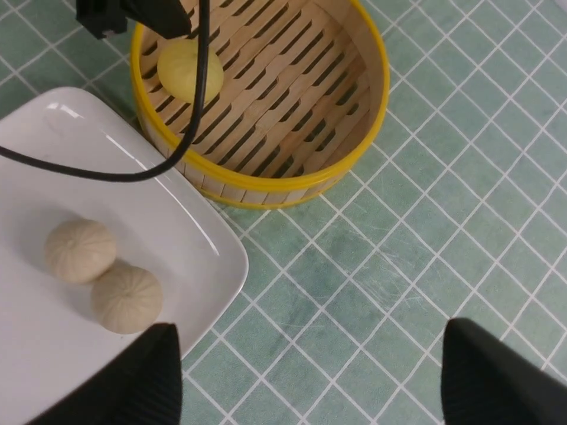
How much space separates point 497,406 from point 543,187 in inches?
20.98

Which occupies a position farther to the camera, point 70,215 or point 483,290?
point 483,290

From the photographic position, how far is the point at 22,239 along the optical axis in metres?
0.44

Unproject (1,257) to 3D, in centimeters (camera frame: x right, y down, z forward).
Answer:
(-22.4, 3.6, 43.0)

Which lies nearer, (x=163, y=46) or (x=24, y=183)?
(x=24, y=183)

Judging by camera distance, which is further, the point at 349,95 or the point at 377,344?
the point at 349,95

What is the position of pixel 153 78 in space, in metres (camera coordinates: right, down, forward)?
(-0.115, -0.118, 0.477)

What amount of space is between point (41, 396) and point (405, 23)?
19.82 inches

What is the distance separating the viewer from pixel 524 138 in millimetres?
577

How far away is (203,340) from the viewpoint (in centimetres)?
44.7

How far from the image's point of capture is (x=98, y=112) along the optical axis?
0.47 metres

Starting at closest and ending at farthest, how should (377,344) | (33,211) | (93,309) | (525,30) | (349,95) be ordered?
(93,309) < (33,211) < (377,344) < (349,95) < (525,30)

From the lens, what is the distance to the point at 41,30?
0.50 metres

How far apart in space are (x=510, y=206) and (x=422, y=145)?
0.362 ft

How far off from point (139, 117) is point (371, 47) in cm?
22.2

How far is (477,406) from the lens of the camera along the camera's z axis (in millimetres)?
97

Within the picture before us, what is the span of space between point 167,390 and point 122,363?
0.01 m

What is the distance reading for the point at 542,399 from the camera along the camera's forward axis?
0.08m

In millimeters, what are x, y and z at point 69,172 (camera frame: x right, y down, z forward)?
(-181, -34, 458)

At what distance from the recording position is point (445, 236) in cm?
52.3

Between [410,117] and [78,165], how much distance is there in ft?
1.07

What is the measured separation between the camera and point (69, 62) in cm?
49.4

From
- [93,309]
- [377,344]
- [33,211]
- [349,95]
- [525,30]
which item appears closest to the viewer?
[93,309]
